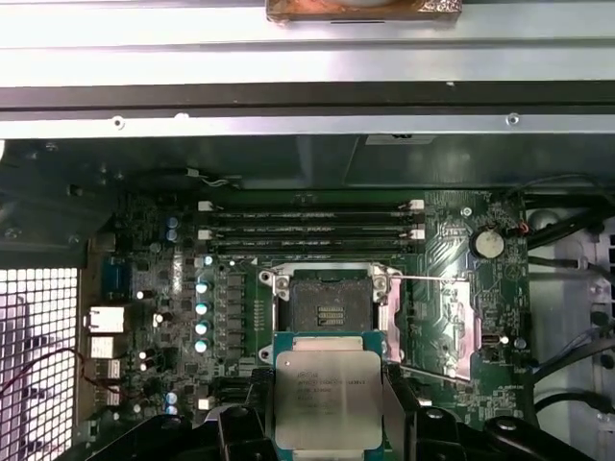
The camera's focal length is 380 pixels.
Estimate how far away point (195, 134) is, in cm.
13.2
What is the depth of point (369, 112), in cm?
13.1
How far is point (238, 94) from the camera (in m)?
0.132
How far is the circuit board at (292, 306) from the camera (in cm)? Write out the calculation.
Physical size ~ 28.7 cm
Endpoints: (123, 304), (529, 310)
Apparent size = sqrt((529 - 123)**2 + (310 - 304)**2) = 406 px
Depth = focal length * physical size / apparent size = 380 * 28.7 / 406 = 26.9 cm
